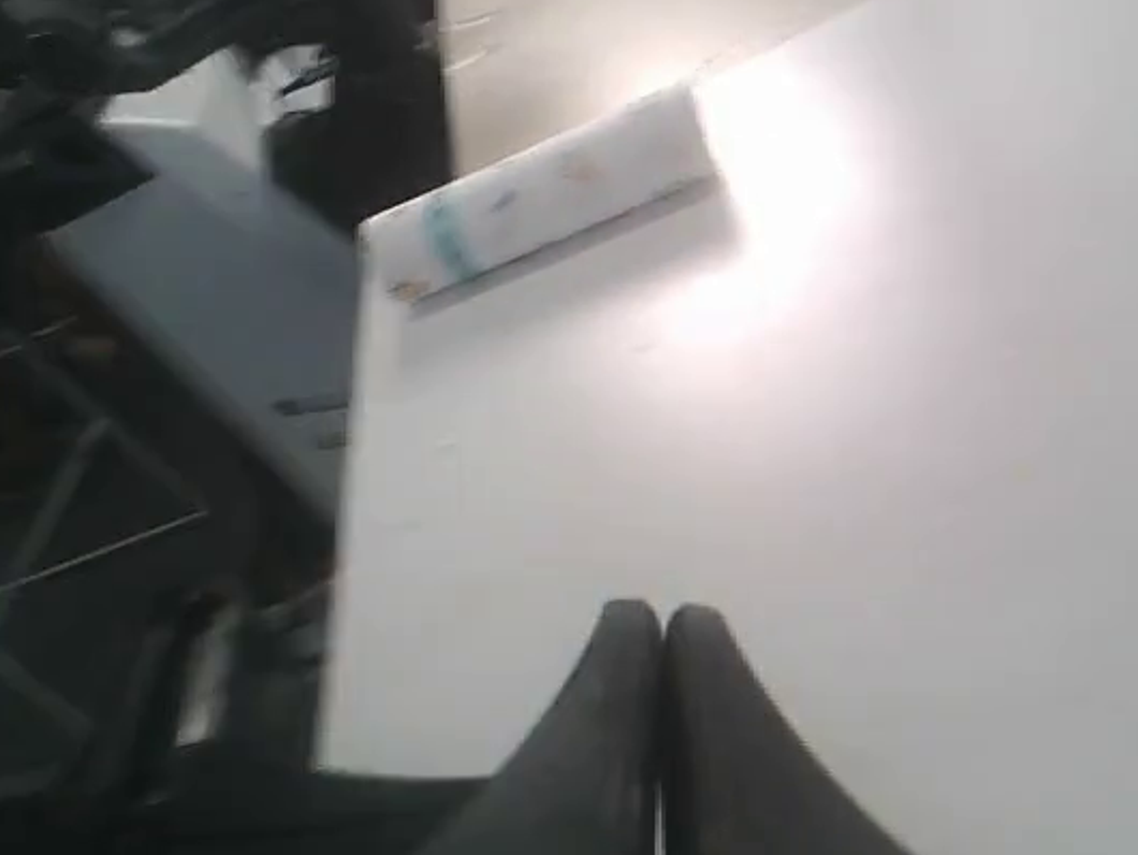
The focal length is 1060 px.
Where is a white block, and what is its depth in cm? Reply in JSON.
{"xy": [557, 198], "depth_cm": 74.1}
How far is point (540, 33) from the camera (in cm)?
115.9
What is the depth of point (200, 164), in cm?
140.7
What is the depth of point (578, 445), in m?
0.601
